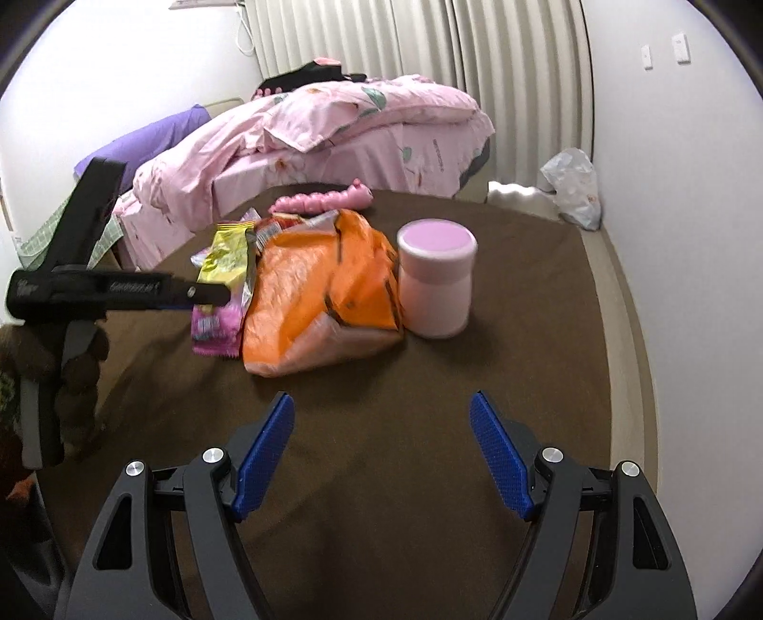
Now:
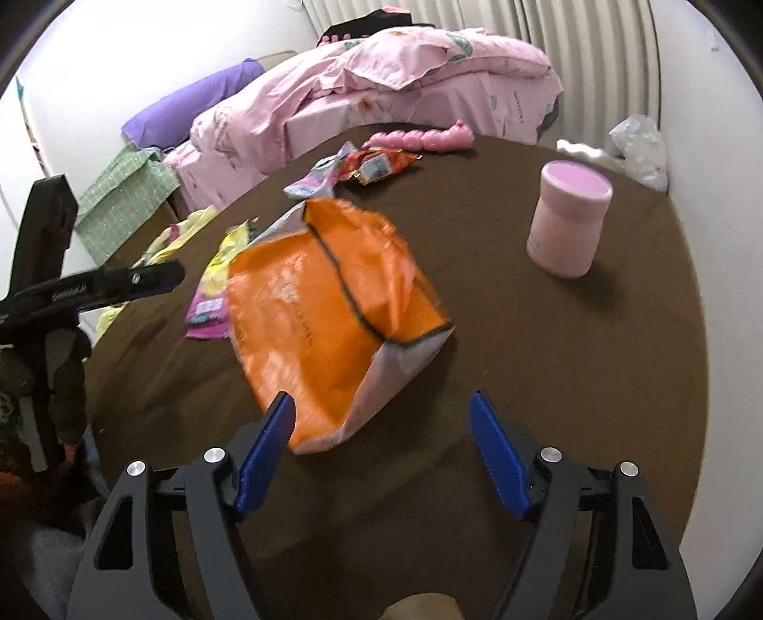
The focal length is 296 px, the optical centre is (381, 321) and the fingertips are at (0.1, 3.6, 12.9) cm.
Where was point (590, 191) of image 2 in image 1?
[449, 250]
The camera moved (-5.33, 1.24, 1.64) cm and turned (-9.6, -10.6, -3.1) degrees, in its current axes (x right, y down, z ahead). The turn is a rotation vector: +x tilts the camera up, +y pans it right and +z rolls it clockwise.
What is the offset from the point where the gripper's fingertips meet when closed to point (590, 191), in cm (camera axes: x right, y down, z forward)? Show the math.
Same point in image 1: (449, 250)
Lens distortion: too large to triangulate
Depth ≈ 12.8 cm
Right of the camera ≈ 12.2 cm
Down from the camera ≈ -7.6 cm
Offset = (right, down, depth) − fingertips = (12.2, -7.6, 12.8) − (0.1, 3.6, 12.9) = (12.1, -11.2, -0.1) cm
Between the fingers? no
